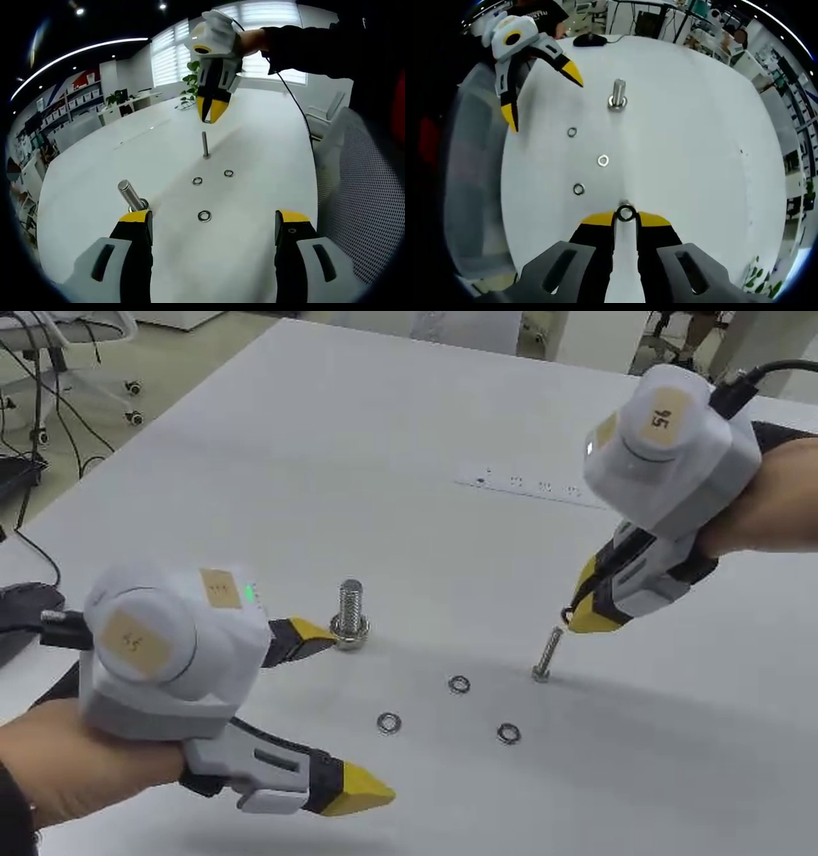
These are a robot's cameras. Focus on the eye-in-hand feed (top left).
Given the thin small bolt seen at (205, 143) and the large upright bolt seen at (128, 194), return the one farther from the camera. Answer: thin small bolt
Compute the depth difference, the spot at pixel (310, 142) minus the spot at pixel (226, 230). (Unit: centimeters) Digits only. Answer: 17.6
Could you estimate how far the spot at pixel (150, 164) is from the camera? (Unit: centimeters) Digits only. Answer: 29.1
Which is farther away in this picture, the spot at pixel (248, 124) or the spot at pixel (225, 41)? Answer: spot at pixel (248, 124)
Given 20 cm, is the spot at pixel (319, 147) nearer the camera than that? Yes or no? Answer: No
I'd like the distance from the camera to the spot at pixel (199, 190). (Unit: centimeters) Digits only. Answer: 21.5
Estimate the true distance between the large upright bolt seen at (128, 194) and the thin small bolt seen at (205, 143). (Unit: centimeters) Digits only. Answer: 18.3
